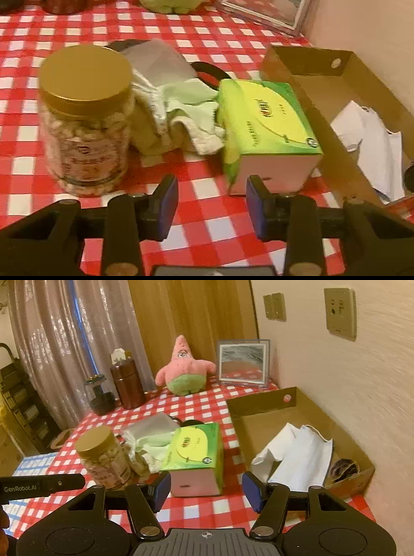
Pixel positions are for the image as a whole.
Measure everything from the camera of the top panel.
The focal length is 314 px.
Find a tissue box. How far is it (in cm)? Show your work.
Position in the image: (266, 129)
Edge pixels: (224, 136), (315, 136)
Span in pixels = 315 - 224 = 91 px
Real span ≈ 10.5 cm
Distance = focal length · real span / span in pixels = 314 · 10.5 / 91 = 36.2 cm
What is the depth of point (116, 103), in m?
0.269
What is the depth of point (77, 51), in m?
0.293
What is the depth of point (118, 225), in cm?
7.8
